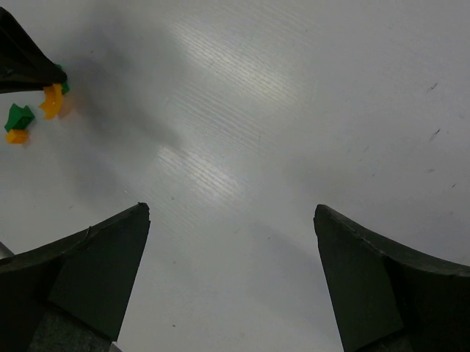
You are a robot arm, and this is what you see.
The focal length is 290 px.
**Does the green lego at pixel (20, 117) appear on the left or right relative to the tool tip?
a. left b. right**
a

**How much more forward travel do the fingers need to be level with the green lego at pixel (20, 117)?
a. 3.4 inches b. 1.6 inches c. 14.9 inches d. 7.1 inches**
d

